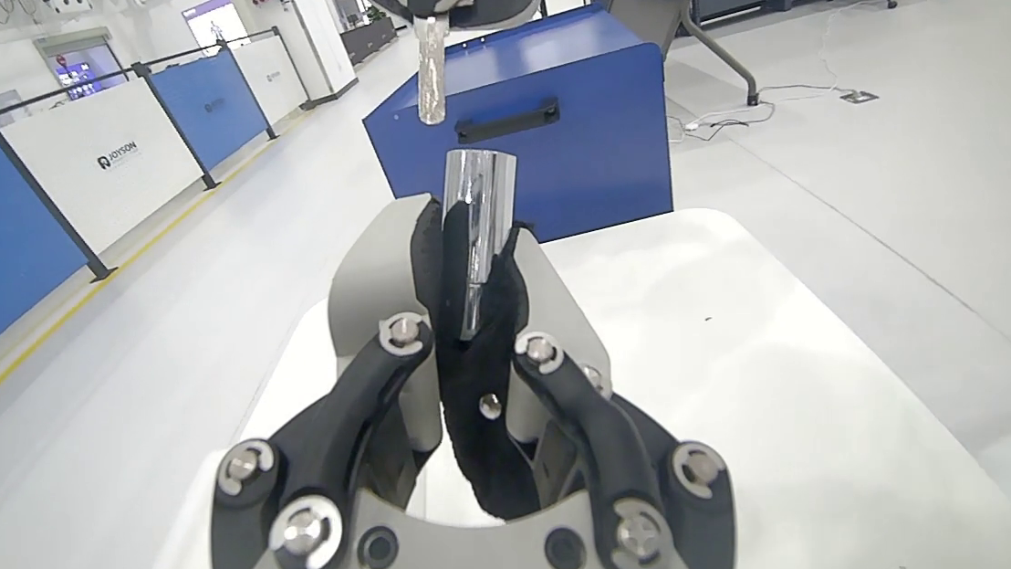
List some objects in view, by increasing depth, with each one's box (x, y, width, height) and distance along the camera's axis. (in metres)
blue box: [364, 5, 308, 237]; 0.565 m
white barrier panel: [3, 79, 198, 173]; 3.052 m
blue barrier panel: [151, 50, 115, 119]; 4.206 m
white barrier panel: [234, 36, 74, 88]; 5.269 m
dark gray partition: [340, 16, 57, 48]; 7.246 m

